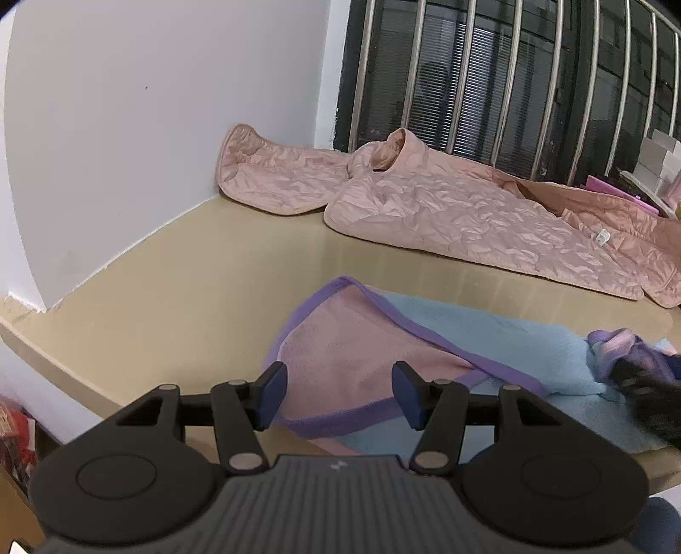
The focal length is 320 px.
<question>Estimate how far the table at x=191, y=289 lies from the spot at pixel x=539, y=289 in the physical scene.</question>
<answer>About 34.3 centimetres.</answer>
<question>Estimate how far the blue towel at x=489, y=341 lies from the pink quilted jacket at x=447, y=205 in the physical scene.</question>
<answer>About 32.7 centimetres.</answer>
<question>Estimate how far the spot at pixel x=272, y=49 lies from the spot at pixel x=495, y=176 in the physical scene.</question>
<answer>About 61.8 centimetres.</answer>
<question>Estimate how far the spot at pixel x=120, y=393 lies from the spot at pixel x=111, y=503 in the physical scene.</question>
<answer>About 13.6 centimetres.</answer>
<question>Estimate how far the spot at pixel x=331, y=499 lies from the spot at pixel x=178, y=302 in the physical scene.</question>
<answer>About 21.4 centimetres.</answer>
